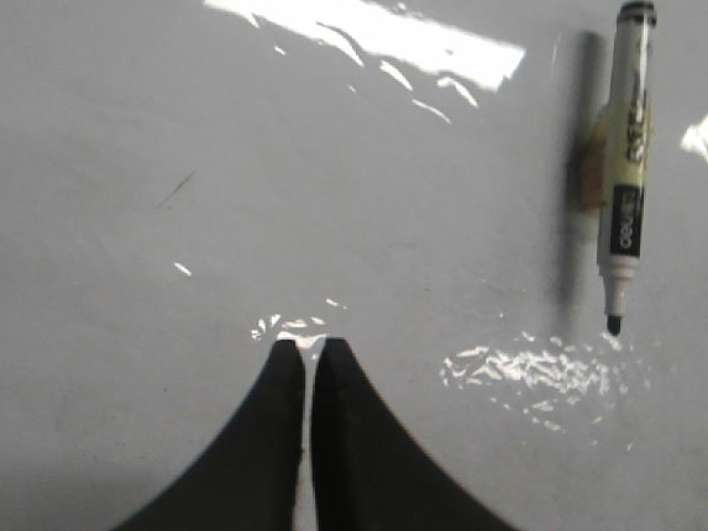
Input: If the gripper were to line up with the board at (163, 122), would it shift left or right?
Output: From the hand's current position, the board at (163, 122) is to the left.
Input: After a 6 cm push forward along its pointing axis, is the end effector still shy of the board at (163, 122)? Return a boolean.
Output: True
